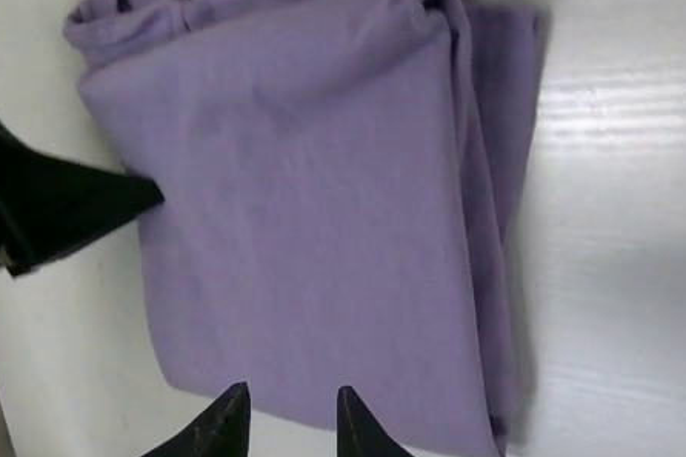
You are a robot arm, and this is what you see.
> Is the gap between the fingertips and the shirt seen at (317, 217) smaller than 24 centimetres? True or false?
true
